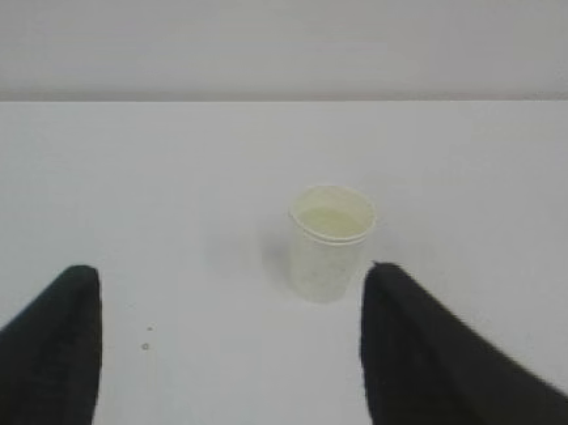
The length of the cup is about 10.0 cm.
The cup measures 6.3 cm across.
